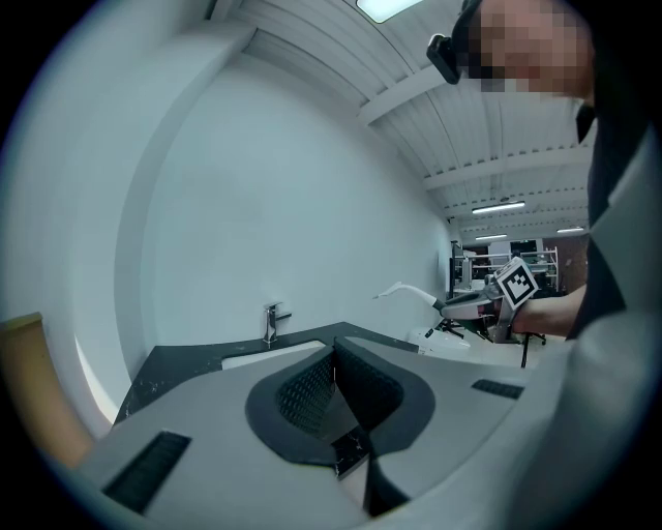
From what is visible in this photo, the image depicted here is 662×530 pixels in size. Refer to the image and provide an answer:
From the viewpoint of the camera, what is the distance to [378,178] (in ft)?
3.897

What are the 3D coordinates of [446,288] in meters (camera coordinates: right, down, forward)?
(2.319, 0.471, 2.744)

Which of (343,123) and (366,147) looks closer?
(343,123)

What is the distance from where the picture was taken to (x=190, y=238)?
0.464 m

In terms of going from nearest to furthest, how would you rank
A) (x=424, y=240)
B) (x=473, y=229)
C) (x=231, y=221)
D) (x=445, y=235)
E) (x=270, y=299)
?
(x=231, y=221)
(x=270, y=299)
(x=424, y=240)
(x=445, y=235)
(x=473, y=229)

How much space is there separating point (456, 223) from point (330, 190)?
3832 millimetres

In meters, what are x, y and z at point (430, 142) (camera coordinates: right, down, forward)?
(1.035, -1.290, 1.222)

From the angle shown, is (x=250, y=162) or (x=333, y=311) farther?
(x=333, y=311)

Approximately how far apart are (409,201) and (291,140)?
137.4cm

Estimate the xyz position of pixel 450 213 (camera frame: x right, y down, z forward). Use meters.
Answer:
(2.352, -1.023, 2.588)

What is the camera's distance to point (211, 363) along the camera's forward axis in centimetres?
39.3

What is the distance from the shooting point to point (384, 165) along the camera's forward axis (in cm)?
125.7

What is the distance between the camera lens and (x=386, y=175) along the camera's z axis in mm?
1272

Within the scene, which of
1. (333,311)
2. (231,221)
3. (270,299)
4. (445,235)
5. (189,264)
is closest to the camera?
(189,264)

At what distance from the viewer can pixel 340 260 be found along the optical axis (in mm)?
943

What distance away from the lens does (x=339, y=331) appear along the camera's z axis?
80.7 cm

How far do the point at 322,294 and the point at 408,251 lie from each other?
110.4 cm

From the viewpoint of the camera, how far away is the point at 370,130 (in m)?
1.149

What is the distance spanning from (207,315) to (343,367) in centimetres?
66.3

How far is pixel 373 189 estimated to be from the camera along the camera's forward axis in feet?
3.758

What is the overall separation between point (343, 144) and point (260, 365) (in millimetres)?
1264

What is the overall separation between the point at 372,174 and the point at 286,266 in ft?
3.343

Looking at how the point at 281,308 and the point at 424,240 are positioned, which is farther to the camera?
the point at 424,240
